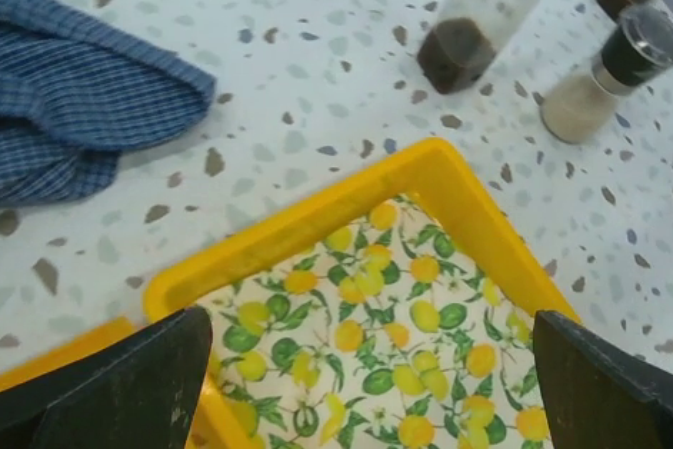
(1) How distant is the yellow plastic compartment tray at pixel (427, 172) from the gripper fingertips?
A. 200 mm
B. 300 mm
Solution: B
